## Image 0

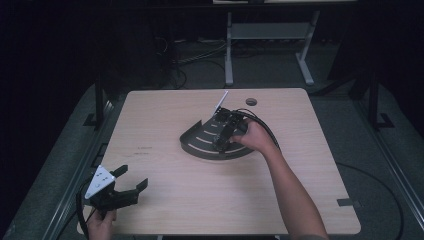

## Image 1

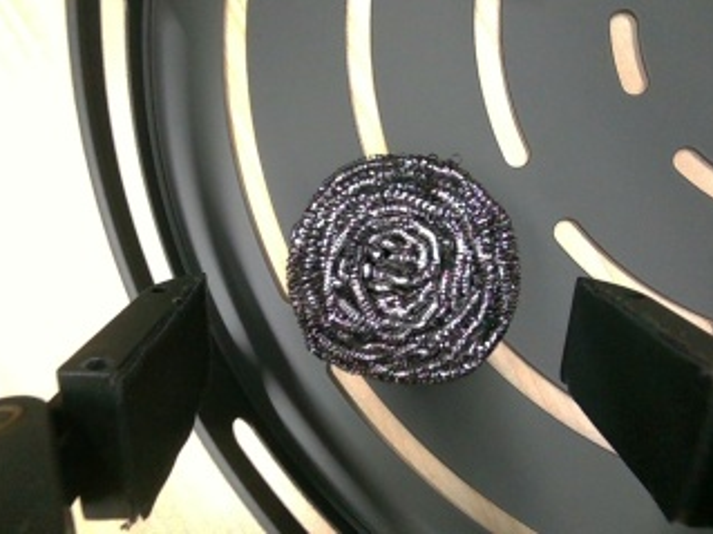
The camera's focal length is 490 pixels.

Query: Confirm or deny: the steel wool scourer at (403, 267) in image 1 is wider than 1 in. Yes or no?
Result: yes
